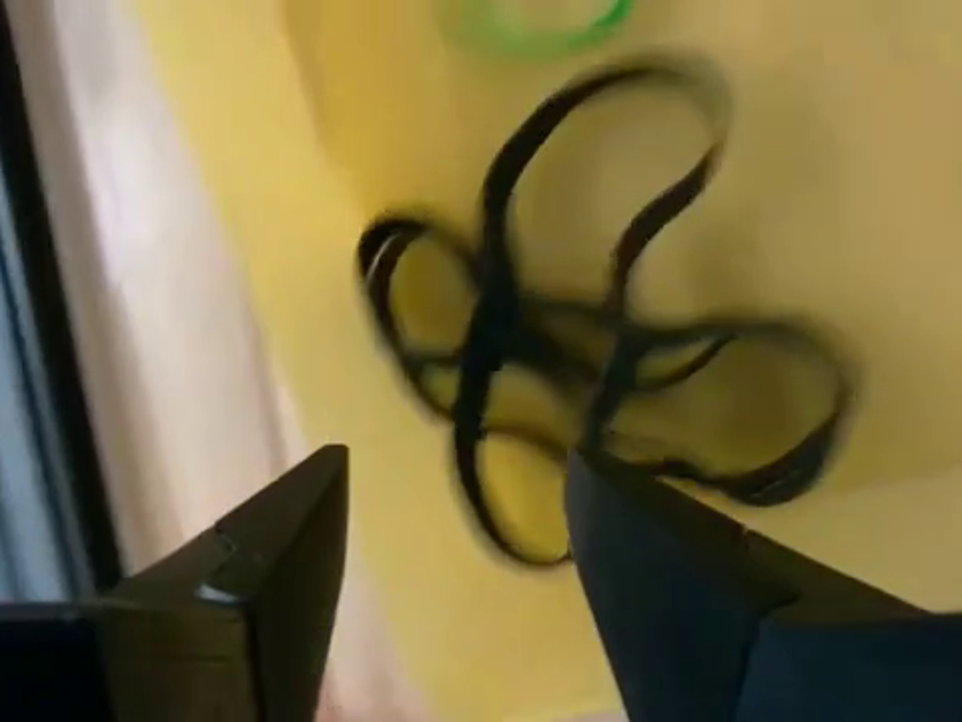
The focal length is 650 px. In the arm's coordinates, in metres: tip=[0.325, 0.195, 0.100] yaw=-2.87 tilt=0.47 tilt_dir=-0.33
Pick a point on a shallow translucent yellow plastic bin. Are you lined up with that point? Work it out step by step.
Shallow translucent yellow plastic bin: pixel (868, 223)
Going straight down, the gripper lands at: (572, 399)
Offset right in the picture ≈ 0.079 m
Offset up in the picture ≈ 0.051 m
Picture right, in the arm's axes = (cos(yaw), sin(yaw)) = (cos(-2.87), sin(-2.87)) = (-0.963, -0.268)
Picture up, in the arm's axes = (-sin(yaw), cos(yaw)) = (0.268, -0.963)
Move = offset right × picture right + offset up × picture up = 0.079 × (-0.963, -0.268) + 0.051 × (0.268, -0.963) = (-0.062, -0.070) m
Target = tip + move = (0.325, 0.195) + (-0.062, -0.070) = (0.263, 0.125) m
Distance to move = √((-0.062)² + (-0.070)²) = 0.094 m
Lined up (within 0.02 m)? 0.094 ≥ 0.02, so no
